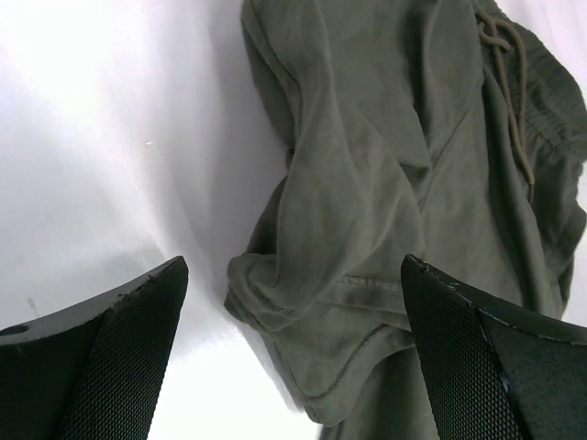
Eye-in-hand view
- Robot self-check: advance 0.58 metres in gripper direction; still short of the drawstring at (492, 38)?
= no
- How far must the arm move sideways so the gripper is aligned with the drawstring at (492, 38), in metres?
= 0.176 to the right
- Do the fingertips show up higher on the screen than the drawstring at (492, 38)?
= no
